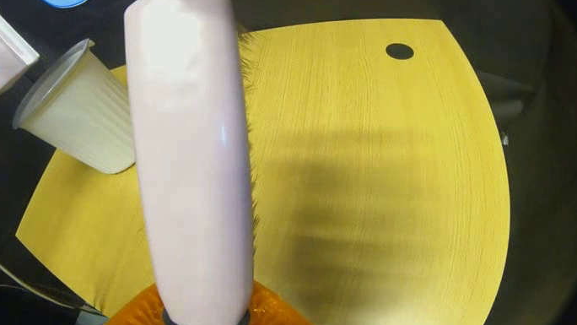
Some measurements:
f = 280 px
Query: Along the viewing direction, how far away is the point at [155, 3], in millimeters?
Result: 69 mm.
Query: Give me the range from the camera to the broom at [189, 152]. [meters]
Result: 0.076 m.
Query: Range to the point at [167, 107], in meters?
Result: 0.074 m.
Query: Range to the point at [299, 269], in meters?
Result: 0.263 m.
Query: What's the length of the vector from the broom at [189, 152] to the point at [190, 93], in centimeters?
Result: 2.0 cm.
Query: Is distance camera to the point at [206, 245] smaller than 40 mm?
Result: No.
